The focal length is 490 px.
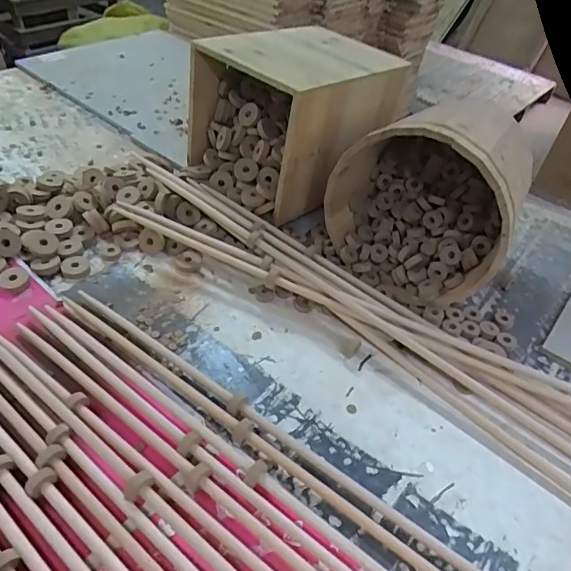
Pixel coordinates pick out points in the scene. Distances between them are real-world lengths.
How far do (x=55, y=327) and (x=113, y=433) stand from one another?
0.546 feet

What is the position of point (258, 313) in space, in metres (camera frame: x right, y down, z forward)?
(-0.034, 0.036, 0.611)

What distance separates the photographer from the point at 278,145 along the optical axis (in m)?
0.68

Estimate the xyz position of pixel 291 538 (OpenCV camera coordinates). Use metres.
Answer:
(0.005, 0.221, 0.424)

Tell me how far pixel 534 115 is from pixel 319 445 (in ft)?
8.16

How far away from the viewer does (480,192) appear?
63.2cm

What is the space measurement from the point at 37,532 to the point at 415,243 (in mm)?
532

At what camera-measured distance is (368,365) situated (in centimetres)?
57.0

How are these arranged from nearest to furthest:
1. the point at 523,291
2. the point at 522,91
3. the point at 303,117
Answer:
the point at 303,117
the point at 523,291
the point at 522,91

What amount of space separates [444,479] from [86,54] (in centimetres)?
106.6

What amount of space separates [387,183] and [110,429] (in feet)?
1.57

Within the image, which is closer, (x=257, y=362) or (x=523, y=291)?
(x=257, y=362)

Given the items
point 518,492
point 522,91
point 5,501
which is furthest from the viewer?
point 522,91

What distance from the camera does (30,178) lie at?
2.419 feet

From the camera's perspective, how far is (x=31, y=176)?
29.54 inches

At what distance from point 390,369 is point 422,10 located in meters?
1.37

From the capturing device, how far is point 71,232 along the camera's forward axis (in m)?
0.67

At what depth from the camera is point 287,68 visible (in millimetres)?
649

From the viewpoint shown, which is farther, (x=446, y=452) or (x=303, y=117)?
(x=303, y=117)

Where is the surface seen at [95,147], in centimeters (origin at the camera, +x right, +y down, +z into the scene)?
(-33.0, -23.9, 84.1)

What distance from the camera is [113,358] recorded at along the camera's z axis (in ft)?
1.75

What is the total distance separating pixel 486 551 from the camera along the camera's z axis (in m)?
0.43

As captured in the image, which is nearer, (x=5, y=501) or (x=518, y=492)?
(x=5, y=501)
